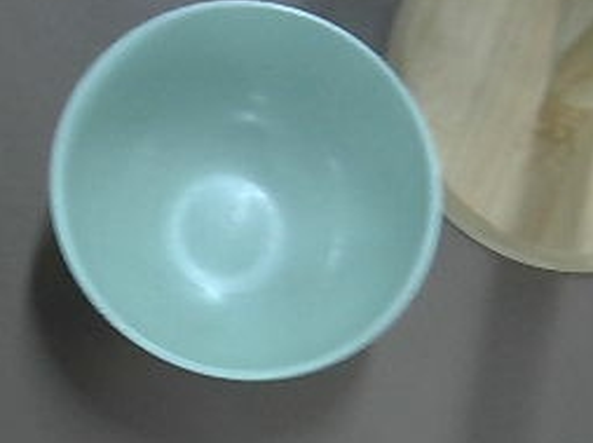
Query: Estimate how far from the lens the pale green bowl is.
Result: Approximately 42.0cm.
Query: how wide the pale green bowl is?
Result: Approximately 13.4cm.
